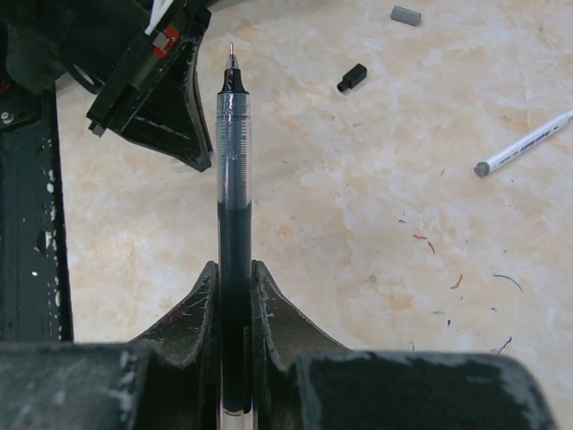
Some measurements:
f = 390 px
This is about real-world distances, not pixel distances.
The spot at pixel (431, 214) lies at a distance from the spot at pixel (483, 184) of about 0.054 meters.
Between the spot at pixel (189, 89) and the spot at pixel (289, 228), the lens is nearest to the spot at pixel (189, 89).
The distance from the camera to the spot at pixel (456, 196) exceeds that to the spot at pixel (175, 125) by 0.061 meters.
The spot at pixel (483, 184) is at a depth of 0.354 meters.
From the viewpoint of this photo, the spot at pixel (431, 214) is 0.346 meters away.
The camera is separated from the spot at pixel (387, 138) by 0.380 meters.
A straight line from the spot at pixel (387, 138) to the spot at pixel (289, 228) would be 0.130 meters long.
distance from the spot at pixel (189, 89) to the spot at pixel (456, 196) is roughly 0.242 meters
